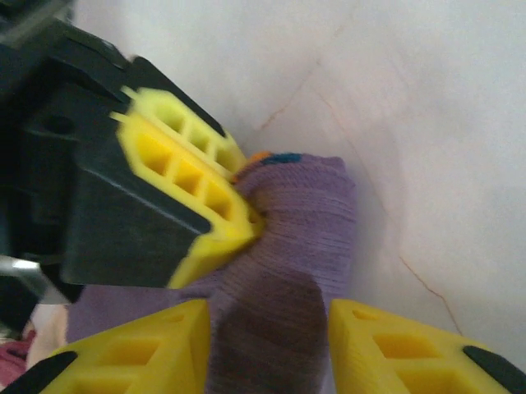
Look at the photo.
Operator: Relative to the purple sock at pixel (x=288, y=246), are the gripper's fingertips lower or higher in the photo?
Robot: lower
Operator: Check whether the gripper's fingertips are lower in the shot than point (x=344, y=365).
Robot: no
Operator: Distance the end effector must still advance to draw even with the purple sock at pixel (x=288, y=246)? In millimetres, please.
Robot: 10 mm
